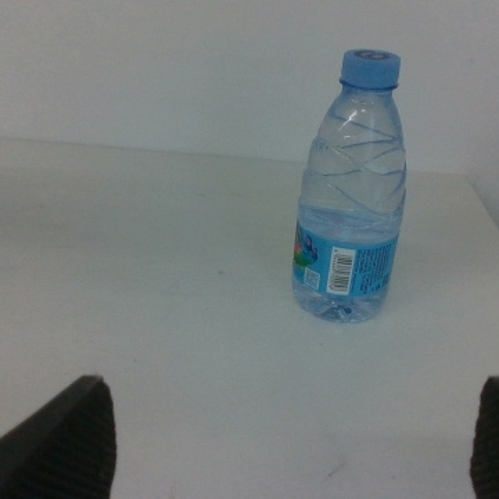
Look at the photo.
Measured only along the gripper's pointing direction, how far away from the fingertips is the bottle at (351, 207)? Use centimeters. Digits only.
26
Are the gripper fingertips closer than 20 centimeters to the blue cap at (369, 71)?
No.
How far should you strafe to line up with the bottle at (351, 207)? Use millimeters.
43 to the right
